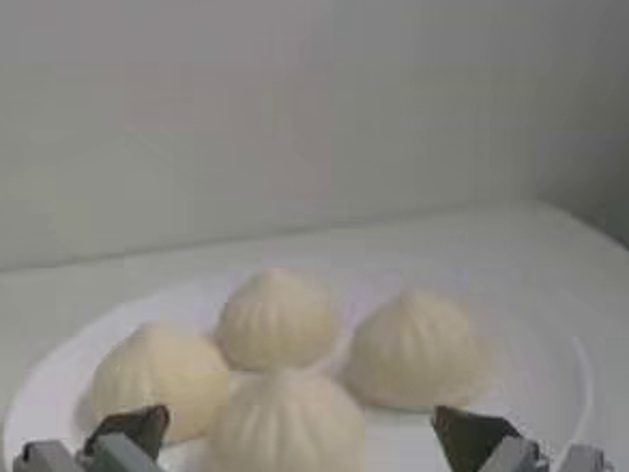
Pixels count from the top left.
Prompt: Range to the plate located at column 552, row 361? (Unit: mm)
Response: About 413mm.

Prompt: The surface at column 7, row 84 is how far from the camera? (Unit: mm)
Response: About 612mm.

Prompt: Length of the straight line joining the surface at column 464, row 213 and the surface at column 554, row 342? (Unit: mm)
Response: About 288mm.

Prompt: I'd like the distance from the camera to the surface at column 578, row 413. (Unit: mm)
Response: About 365mm.

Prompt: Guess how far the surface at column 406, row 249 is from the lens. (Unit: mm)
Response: About 650mm.

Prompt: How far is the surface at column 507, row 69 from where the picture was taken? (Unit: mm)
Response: About 657mm.

